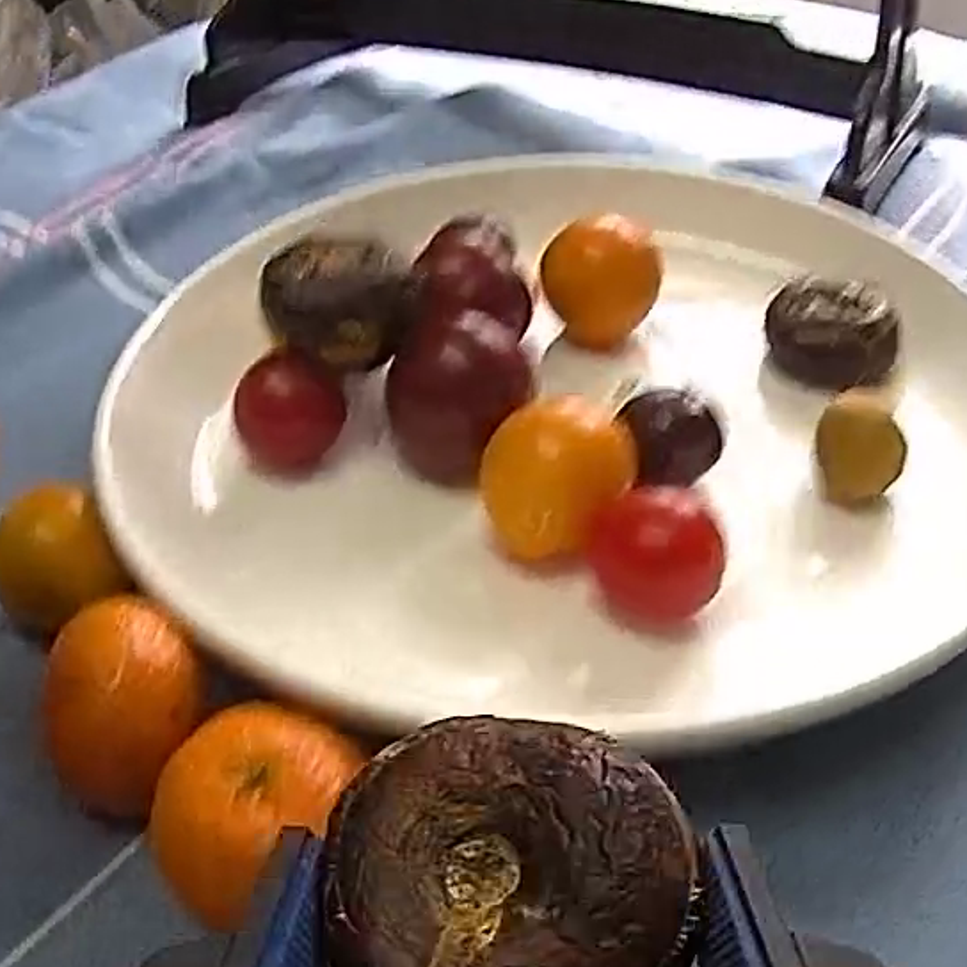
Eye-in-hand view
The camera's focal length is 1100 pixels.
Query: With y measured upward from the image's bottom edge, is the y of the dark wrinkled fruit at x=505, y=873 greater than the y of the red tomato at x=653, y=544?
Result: No.
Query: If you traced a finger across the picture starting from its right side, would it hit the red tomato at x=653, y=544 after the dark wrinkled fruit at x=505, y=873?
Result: No.
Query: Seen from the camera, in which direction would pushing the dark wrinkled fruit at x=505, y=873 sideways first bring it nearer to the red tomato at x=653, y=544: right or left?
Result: Right.
